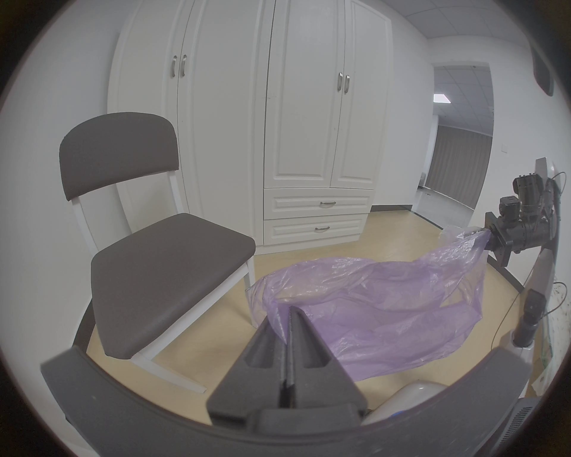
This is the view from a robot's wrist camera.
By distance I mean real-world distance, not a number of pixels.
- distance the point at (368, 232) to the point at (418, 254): 51.2 cm
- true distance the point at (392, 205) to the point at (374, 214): 44.9 cm
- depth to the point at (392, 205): 193.2 cm
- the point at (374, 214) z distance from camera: 179.9 cm
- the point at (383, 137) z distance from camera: 81.2 cm
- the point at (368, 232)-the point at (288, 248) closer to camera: the point at (288, 248)
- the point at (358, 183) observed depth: 93.1 cm
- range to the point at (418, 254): 108.4 cm
